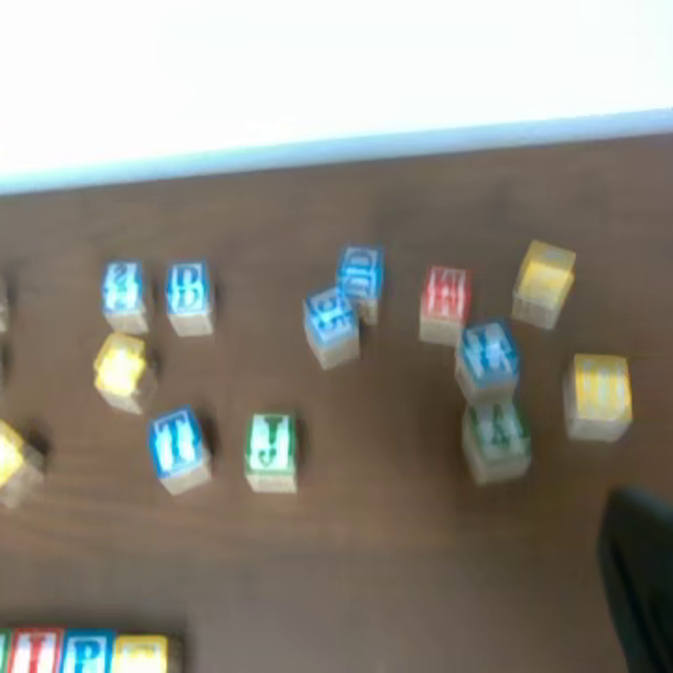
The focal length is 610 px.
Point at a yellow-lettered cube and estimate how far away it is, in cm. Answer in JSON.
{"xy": [599, 400], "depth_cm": 36.2}
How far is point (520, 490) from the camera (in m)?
0.370
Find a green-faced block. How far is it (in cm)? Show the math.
Pixel: (270, 460)
Endpoints: (271, 414), (271, 490)
Size in the image = 490 - 414 = 76 px
Physical size ≈ 4.8 cm
Distance from the camera = focal length × physical size / size in the image = 610 × 4.8 / 76 = 38.5 cm
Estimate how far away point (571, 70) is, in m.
0.480
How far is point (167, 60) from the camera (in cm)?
48.8
